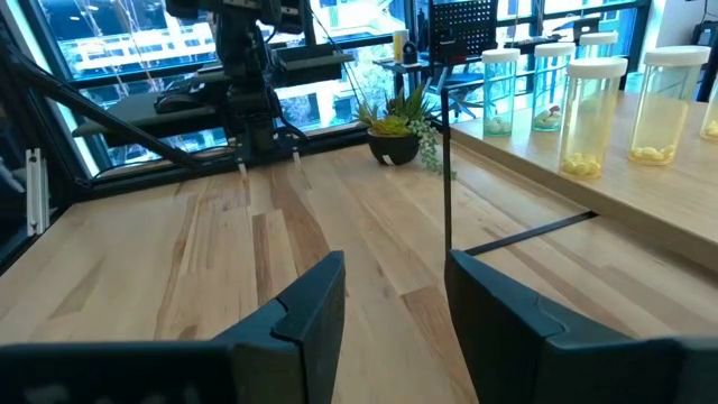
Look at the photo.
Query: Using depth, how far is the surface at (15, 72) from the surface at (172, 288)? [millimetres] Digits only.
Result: 469
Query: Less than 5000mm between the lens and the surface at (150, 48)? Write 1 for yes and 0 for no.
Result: 1
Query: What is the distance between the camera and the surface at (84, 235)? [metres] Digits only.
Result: 0.540
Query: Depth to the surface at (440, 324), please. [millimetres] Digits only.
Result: 317
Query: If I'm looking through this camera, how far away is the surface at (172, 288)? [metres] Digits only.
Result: 0.402
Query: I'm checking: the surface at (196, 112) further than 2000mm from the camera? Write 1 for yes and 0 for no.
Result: 0
